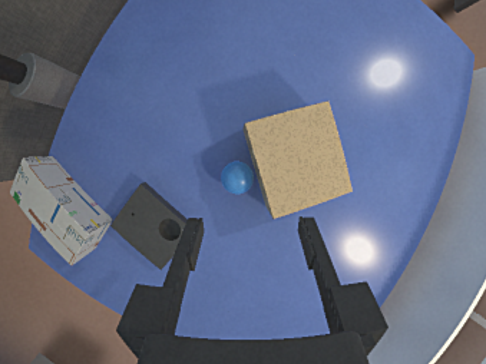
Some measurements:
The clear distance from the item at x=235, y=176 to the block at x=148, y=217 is 75 mm.
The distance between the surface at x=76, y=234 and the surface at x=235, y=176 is 234 mm.
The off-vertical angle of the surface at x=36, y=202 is 90 degrees.
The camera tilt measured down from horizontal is 83 degrees.
